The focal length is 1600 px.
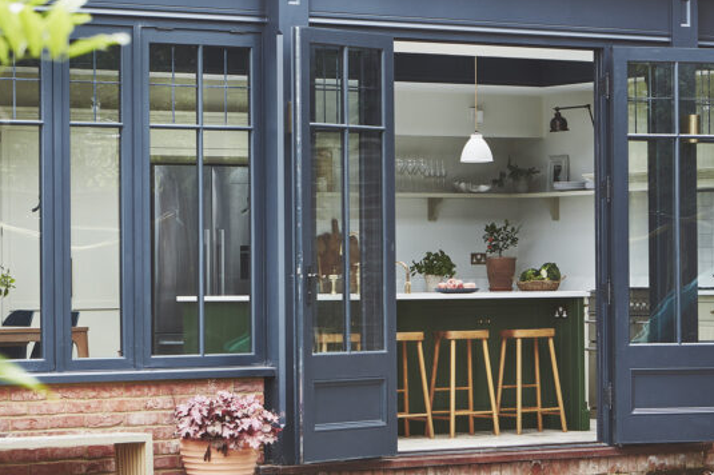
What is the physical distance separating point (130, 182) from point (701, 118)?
360 cm

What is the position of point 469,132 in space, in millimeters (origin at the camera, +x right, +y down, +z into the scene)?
(966, -903, 13792)

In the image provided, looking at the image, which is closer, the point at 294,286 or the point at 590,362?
the point at 294,286

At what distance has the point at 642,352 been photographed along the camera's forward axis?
388 inches

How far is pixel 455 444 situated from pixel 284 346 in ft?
7.02

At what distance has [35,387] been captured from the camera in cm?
105

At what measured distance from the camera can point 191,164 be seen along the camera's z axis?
909 centimetres

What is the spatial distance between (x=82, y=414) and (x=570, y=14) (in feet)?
12.5

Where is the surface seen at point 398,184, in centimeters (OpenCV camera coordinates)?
(35, -44, 1347)

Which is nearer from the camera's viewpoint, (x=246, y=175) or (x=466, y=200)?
(x=246, y=175)

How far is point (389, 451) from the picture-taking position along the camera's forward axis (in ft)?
30.2

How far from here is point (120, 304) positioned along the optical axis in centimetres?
890

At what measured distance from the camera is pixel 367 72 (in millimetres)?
9200

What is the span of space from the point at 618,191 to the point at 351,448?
236 cm

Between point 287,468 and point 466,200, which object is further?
point 466,200

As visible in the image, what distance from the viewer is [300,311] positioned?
8.99 meters

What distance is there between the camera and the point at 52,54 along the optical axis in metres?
1.39

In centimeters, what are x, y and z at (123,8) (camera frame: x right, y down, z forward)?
(-130, -127, 898)

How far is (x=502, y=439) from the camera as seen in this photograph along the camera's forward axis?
36.7 feet

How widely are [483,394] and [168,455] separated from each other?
366 centimetres

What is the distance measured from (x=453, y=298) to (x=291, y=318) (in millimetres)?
2706
